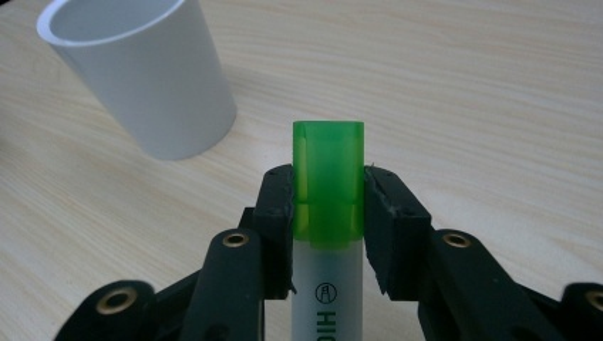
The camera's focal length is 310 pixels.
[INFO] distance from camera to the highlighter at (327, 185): 9 cm
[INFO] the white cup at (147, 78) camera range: 17 cm
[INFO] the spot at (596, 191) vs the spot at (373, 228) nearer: the spot at (373, 228)
